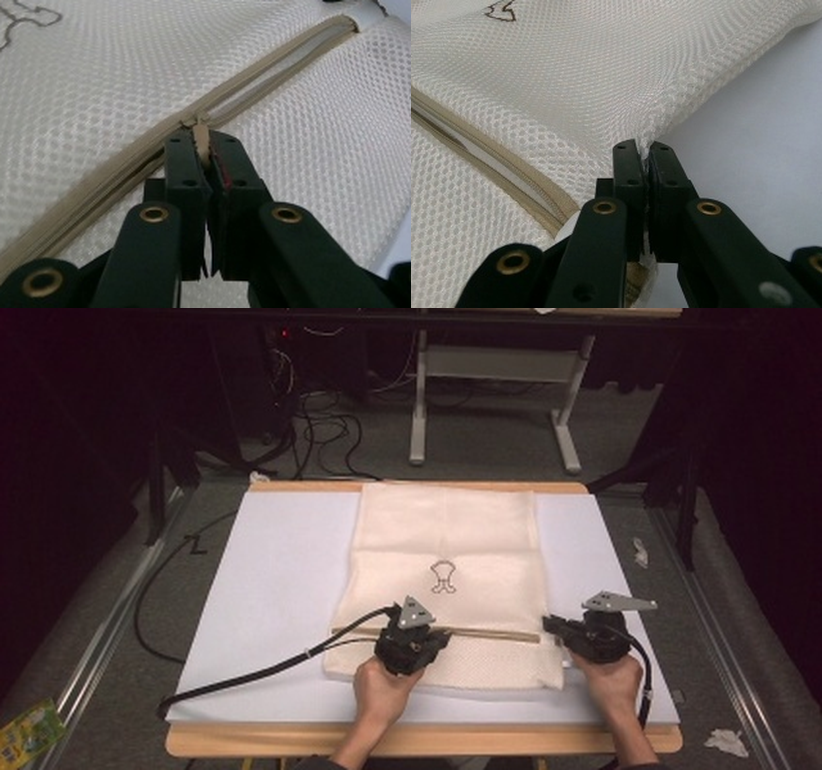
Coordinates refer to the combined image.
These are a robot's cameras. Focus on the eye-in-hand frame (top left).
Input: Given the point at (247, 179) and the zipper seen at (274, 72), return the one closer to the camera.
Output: the point at (247, 179)
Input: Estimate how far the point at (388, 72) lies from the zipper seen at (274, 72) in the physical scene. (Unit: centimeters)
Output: 8.4 centimetres
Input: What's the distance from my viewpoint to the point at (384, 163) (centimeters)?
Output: 18.8 centimetres
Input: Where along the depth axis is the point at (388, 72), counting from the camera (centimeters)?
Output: 21.4 centimetres
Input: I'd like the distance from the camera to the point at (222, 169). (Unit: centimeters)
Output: 8.7 centimetres
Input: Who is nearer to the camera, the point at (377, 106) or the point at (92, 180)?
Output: the point at (92, 180)
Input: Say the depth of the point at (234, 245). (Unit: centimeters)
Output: 8.0 centimetres
